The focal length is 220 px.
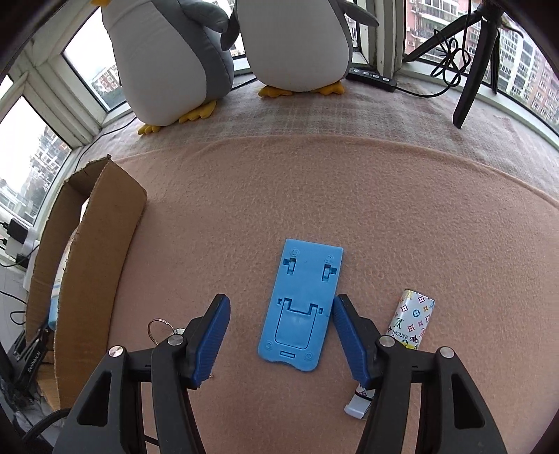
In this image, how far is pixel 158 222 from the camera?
0.586 ft

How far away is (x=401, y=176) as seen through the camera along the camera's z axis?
0.478ft

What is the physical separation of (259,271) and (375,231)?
81 mm

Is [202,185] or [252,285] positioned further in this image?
[202,185]

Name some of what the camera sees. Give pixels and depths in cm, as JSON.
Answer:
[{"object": "blanket", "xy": [349, 195], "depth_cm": 14.9}, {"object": "patterned tube", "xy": [410, 323], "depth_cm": 9.9}, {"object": "blue phone stand", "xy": [302, 309], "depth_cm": 11.7}]

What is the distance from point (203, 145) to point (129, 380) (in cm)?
22.1

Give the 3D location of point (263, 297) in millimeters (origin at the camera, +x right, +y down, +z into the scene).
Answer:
(-11, 34, 134)

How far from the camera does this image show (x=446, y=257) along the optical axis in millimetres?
116

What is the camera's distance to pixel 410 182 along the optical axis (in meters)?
0.142

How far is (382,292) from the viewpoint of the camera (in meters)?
0.120

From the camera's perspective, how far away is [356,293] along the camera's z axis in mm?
123

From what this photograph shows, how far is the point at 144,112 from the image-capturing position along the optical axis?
22.4cm

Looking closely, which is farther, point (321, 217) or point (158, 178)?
point (158, 178)

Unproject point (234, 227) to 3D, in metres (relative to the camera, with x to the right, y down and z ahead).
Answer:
(-0.034, -0.012, 0.158)

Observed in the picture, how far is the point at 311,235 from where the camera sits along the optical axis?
0.143m

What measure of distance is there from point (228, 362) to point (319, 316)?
0.067 meters

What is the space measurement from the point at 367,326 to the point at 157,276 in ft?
0.521

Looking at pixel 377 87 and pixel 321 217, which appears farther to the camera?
pixel 377 87
